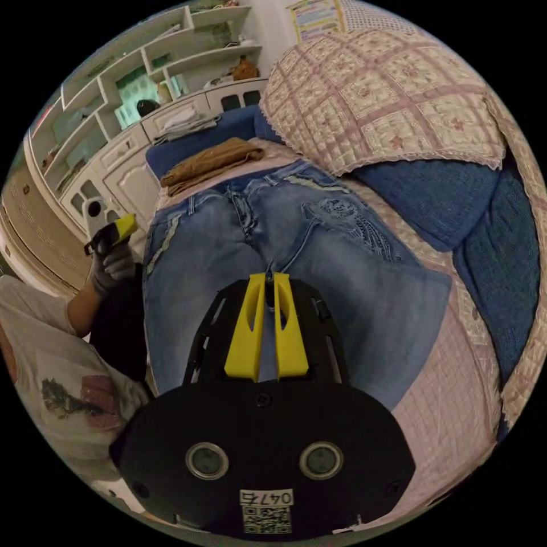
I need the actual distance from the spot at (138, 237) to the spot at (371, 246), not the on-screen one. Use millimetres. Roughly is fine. 2113mm
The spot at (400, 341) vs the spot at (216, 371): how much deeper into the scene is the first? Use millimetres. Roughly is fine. 161mm
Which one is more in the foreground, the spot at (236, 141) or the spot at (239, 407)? The spot at (239, 407)
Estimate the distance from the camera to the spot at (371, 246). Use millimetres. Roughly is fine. 314mm
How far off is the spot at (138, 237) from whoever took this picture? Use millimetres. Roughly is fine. 1389mm
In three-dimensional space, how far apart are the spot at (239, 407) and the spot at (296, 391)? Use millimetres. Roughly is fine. 20mm
